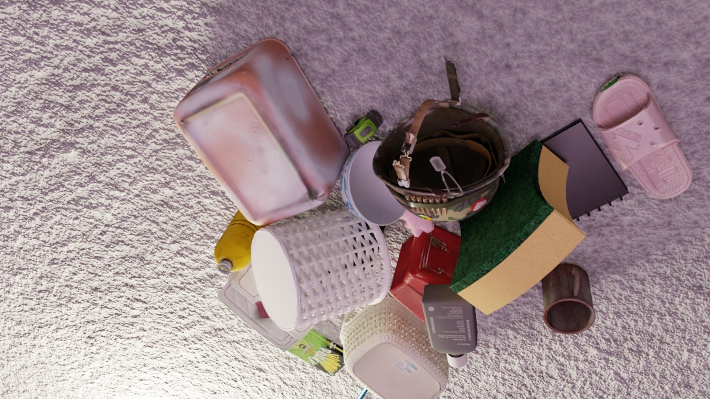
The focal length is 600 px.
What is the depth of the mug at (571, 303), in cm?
110.5
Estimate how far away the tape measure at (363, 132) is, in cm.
100.7
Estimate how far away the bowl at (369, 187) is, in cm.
103.9
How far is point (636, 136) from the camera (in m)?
0.90
